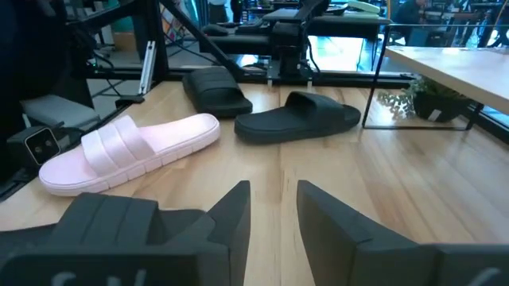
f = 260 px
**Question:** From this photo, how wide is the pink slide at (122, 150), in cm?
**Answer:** 8.7 centimetres.

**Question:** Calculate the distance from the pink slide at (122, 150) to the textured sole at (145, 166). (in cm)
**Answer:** 3.8 centimetres.

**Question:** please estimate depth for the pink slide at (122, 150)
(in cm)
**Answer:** 32.2 centimetres.

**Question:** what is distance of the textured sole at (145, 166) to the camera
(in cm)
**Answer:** 34.7 centimetres.

